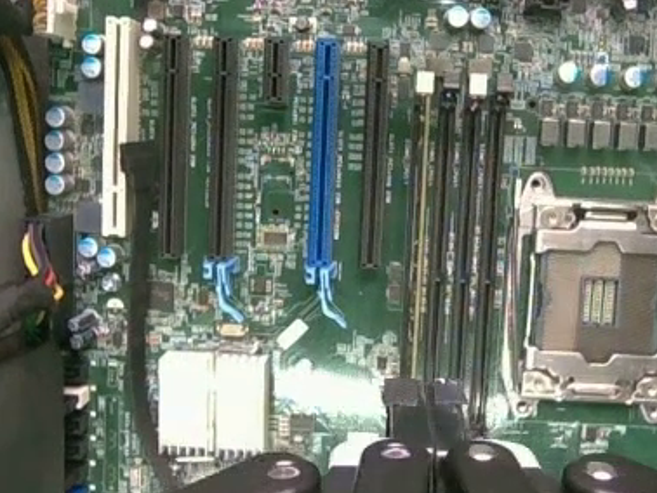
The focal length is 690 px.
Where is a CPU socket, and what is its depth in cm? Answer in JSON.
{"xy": [600, 275], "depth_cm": 28.2}
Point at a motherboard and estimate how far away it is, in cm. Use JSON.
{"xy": [449, 158], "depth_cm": 27.9}
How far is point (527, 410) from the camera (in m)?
0.290
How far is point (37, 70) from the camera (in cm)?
27.1
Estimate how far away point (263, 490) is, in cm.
9.5
